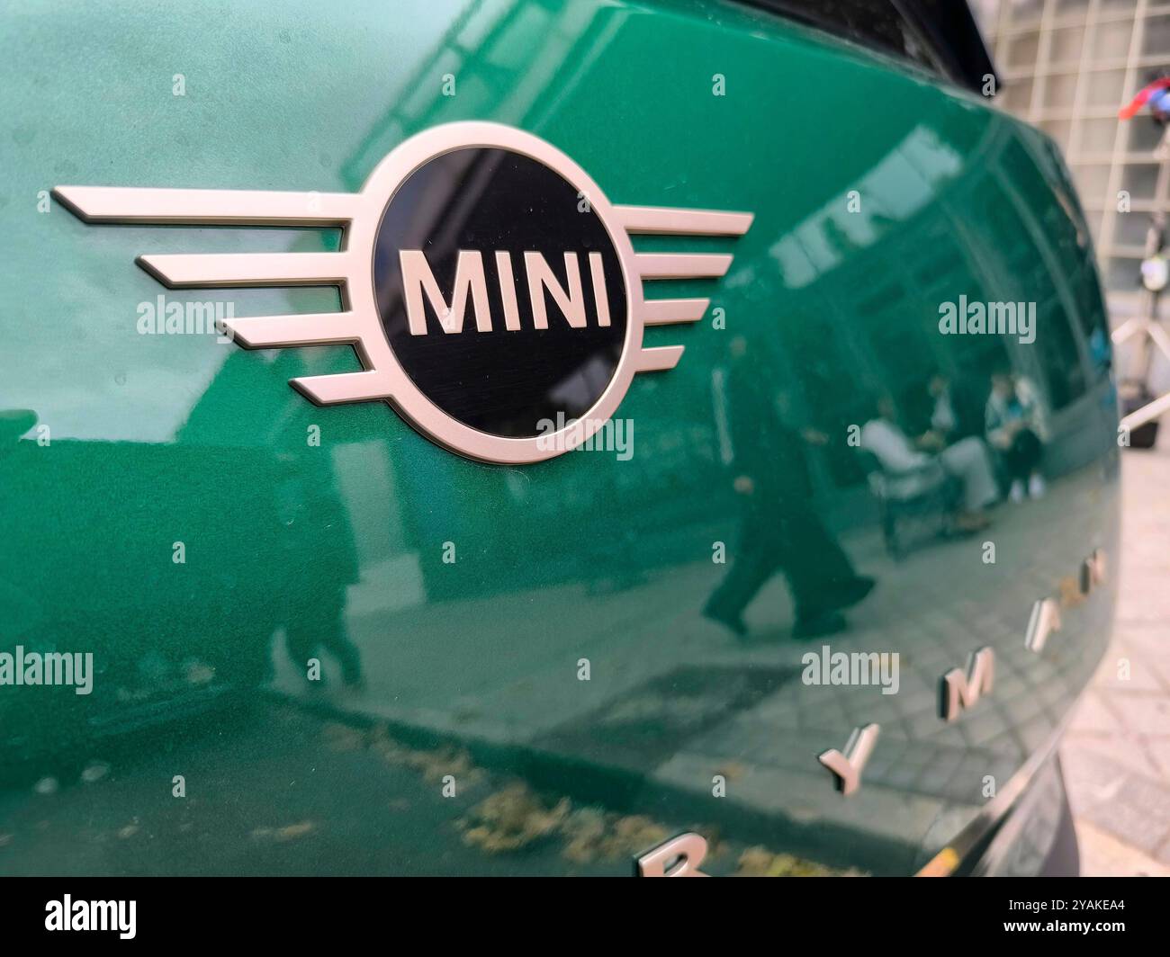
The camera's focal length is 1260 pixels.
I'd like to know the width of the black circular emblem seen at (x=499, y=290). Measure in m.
0.060 m
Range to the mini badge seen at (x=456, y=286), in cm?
24.7 cm
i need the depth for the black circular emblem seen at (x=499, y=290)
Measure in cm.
25.1 cm
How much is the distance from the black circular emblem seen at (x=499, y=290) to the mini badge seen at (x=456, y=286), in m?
0.009 m
